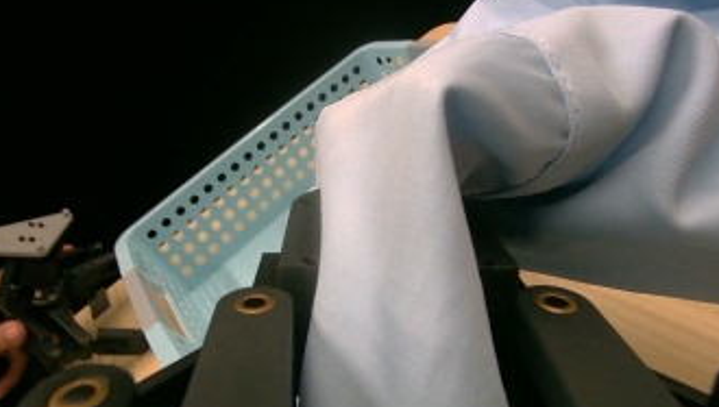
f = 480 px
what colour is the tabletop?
light wood brown
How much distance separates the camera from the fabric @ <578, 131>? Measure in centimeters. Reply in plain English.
Along the camera's viewing axis, the fabric @ <578, 131> is 8.7 cm out.
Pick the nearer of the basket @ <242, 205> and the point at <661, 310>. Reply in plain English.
Out of the basket @ <242, 205> and the point at <661, 310>, closest to the camera is the point at <661, 310>.
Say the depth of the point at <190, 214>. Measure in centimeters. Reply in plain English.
The range from the camera to the point at <190, 214> is 40.1 cm.
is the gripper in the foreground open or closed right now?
closed on the fabric
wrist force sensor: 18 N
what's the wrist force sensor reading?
18 N
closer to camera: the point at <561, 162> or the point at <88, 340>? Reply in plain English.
Comparing the point at <561, 162> with the point at <88, 340>, the nearer to the camera is the point at <561, 162>.
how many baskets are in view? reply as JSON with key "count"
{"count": 1}
